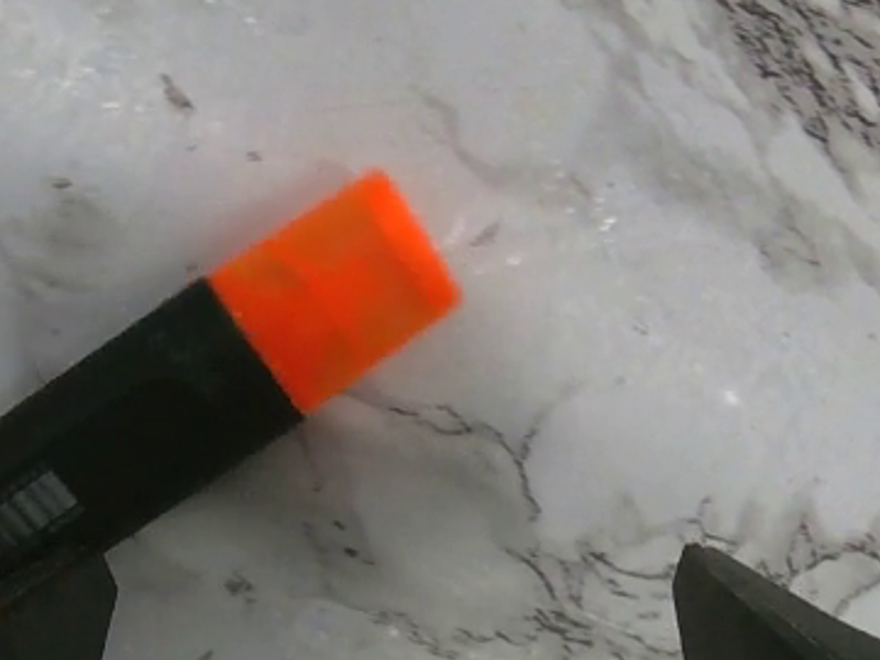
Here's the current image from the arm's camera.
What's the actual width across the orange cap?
3 centimeters

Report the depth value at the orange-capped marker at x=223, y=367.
14 centimeters

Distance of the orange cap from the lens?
15 centimeters

